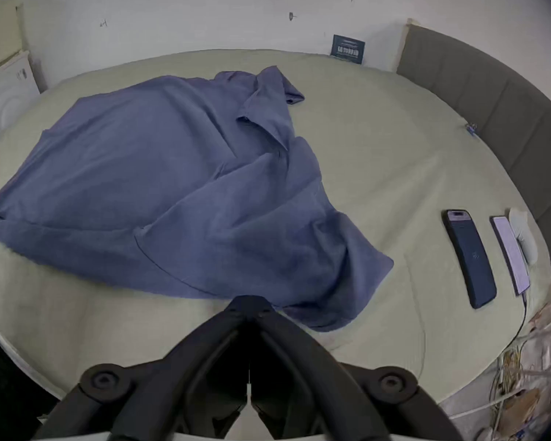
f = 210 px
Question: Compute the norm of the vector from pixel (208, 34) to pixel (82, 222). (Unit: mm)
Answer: About 1013 mm.

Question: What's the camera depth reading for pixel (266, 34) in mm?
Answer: About 709 mm.

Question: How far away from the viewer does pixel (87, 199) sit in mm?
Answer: About 179 mm.

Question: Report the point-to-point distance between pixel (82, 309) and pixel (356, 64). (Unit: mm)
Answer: About 1107 mm.

